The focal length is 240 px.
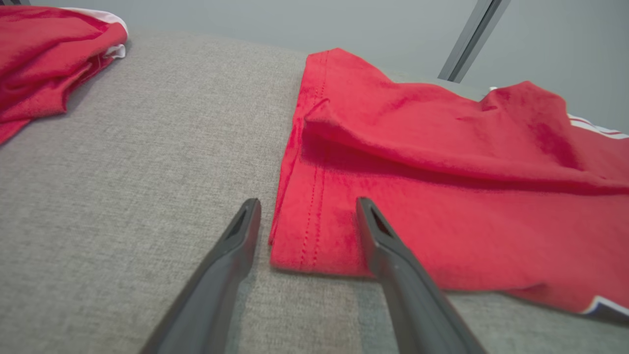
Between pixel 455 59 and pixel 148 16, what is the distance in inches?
27.90

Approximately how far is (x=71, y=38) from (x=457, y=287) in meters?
0.309

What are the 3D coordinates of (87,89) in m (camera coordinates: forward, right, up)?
(0.166, -0.165, 0.072)

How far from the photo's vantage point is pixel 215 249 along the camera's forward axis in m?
0.076

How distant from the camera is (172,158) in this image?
5.22 inches

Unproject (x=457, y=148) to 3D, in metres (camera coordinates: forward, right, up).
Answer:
(0.176, 0.106, 0.029)

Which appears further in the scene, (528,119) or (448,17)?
(448,17)

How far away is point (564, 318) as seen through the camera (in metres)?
0.108

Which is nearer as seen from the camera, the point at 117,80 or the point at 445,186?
the point at 445,186

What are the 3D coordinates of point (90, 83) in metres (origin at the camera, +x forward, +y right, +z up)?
(0.172, -0.168, 0.079)

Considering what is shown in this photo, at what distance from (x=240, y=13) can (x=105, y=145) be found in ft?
1.683

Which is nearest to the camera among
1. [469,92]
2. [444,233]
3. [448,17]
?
[444,233]

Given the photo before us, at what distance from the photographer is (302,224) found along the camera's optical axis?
0.363ft

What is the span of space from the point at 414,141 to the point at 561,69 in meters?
0.686

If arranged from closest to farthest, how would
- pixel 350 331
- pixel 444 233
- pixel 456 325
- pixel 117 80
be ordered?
pixel 456 325, pixel 350 331, pixel 444 233, pixel 117 80

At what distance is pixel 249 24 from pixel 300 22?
0.366ft

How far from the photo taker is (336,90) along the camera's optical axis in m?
0.187

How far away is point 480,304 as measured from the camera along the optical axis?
0.350ft

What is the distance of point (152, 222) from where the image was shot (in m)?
0.107

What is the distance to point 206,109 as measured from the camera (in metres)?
0.167

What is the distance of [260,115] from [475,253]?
0.154m

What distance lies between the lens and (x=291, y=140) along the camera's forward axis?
14.5 centimetres

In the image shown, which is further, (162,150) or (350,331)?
(162,150)
